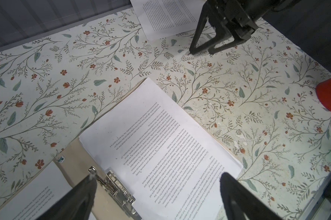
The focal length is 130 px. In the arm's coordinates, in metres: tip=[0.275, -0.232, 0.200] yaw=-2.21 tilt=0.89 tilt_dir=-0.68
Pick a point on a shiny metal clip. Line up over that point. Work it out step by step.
Shiny metal clip: at (114, 187)
Where the gripper would land: (151, 173)
Error right in the picture ≈ -0.070 m
Error up in the picture ≈ -0.021 m
Picture right, in the arm's axes = (cos(yaw), sin(yaw)) = (cos(-2.21), sin(-2.21)) = (-0.597, -0.803)
Picture up, in the arm's axes = (-sin(yaw), cos(yaw)) = (0.803, -0.597)
Move = error right × picture right + error up × picture up = -0.070 × (-0.597, -0.803) + (-0.021) × (0.803, -0.597) = (0.025, 0.069) m
Target = tip + move = (0.275, -0.232) + (0.025, 0.069) = (0.300, -0.163) m
Distance to move = √(0.025² + 0.069²) = 0.073 m
Lined up to begin with (within 0.02 m)? 0.073 ≥ 0.02, so no
